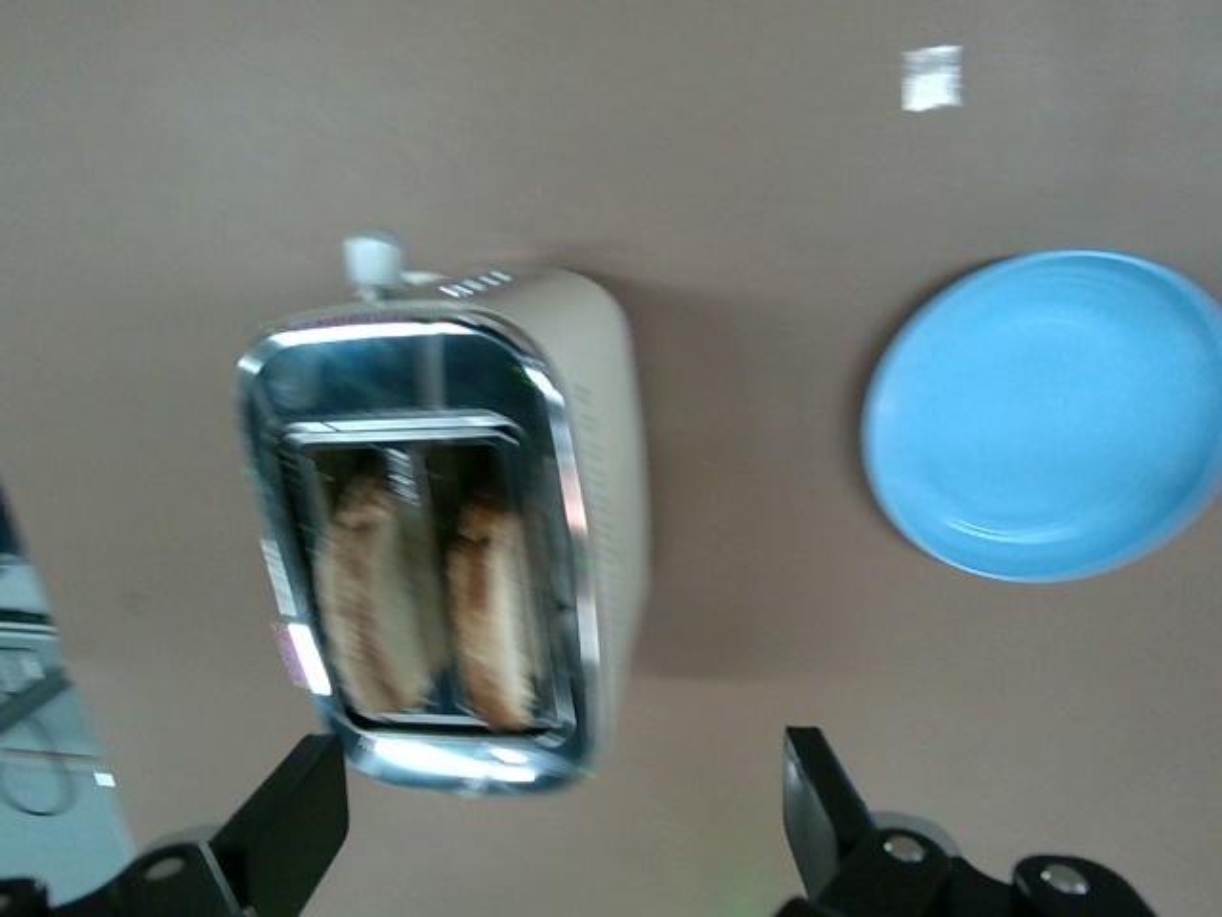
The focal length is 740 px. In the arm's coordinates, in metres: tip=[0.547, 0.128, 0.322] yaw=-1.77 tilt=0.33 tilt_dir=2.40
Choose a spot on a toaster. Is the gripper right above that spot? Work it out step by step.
Toaster: at (443, 425)
Spot straight below the gripper: (689, 376)
Offset right in the picture ≈ -0.087 m
Offset up in the picture ≈ 0.024 m, ignoring height (the point only appears below the landing spot because of the viewpoint)
Picture right, in the arm's axes = (cos(yaw), sin(yaw)) = (cos(-1.77), sin(-1.77)) = (-0.198, -0.980)
Picture up, in the arm's axes = (-sin(yaw), cos(yaw)) = (0.980, -0.198)
Move = offset right × picture right + offset up × picture up = -0.087 × (-0.198, -0.980) + 0.024 × (0.980, -0.198) = (0.041, 0.081) m
Target = tip + move = (0.547, 0.128) + (0.041, 0.081) = (0.588, 0.209) m
Distance to move = √(0.041² + 0.081²) = 0.091 m
Lined up (within 0.02 m)? 0.091 ≥ 0.02, so no
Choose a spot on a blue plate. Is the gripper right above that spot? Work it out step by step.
Blue plate: at (1041, 428)
Spot straight below the gripper: (689, 376)
Offset right in the picture ≈ 0.211 m
Offset up in the picture ≈ -0.026 m
Picture right, in the arm's axes = (cos(yaw), sin(yaw)) = (cos(-1.77), sin(-1.77)) = (-0.198, -0.980)
Picture up, in the arm's axes = (-sin(yaw), cos(yaw)) = (0.980, -0.198)
Move = offset right × picture right + offset up × picture up = 0.211 × (-0.198, -0.980) + (-0.026) × (0.980, -0.198) = (-0.067, -0.202) m
Target = tip + move = (0.547, 0.128) + (-0.067, -0.202) = (0.480, -0.074) m
Distance to move = √((-0.067)² + (-0.202)²) = 0.213 m
Lined up (within 0.02 m)? 0.213 ≥ 0.02, so no
